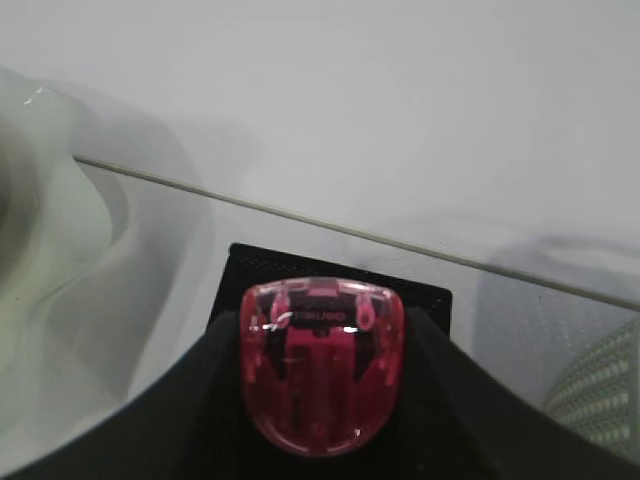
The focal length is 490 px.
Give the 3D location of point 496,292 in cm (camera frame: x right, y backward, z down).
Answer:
(9.7, -27.5, 4.0)

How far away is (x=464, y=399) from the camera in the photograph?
79 millimetres

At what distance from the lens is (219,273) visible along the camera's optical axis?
0.264 metres

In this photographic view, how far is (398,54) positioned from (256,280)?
25.3 cm

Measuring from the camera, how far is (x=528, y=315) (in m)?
0.270

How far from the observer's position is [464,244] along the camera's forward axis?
0.942 ft

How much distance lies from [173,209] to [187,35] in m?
0.137

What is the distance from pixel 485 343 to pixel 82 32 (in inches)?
12.66

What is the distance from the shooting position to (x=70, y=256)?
0.231 m

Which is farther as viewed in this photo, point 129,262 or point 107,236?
point 129,262

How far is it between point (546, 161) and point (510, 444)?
0.290m

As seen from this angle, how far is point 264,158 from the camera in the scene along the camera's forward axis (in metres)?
0.301

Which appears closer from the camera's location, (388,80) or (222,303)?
(222,303)

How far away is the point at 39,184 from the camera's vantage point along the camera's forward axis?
25.2 centimetres

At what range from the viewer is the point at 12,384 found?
0.728 ft

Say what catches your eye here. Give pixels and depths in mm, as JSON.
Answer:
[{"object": "red translucent pencil sharpener", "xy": [322, 365], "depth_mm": 103}]

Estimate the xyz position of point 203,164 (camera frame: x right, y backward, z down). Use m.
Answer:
(-0.071, -0.295, -0.034)

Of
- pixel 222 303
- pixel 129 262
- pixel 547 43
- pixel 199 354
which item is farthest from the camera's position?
pixel 547 43
